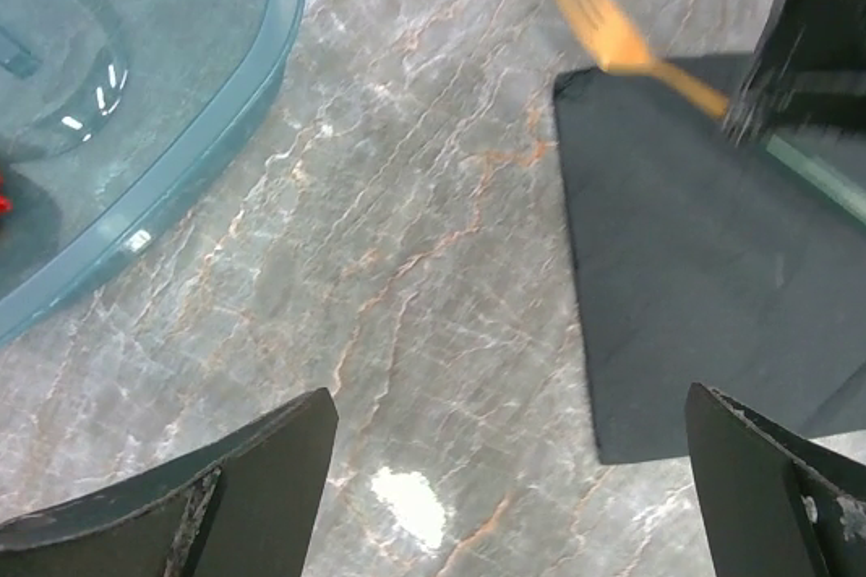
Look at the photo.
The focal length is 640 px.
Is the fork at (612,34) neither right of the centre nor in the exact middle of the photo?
no

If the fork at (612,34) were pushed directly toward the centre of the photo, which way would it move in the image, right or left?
left

